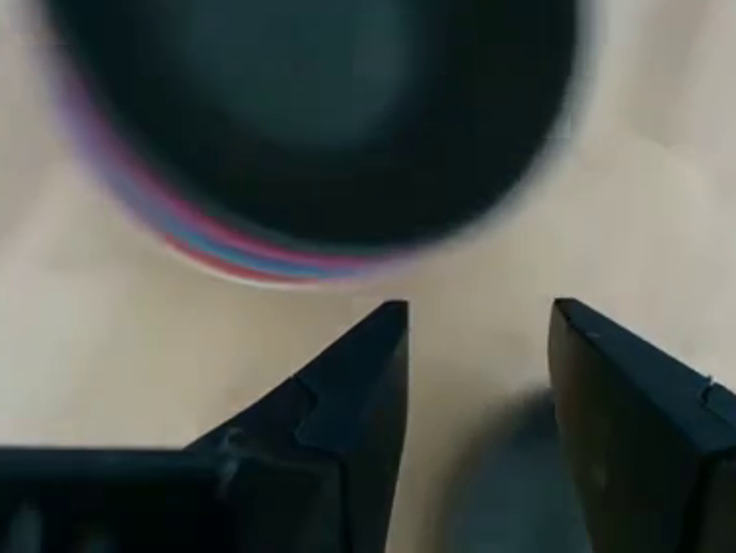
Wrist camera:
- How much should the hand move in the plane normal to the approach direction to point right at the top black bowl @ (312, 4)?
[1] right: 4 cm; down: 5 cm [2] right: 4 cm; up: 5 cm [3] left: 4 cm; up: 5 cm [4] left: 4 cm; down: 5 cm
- 3
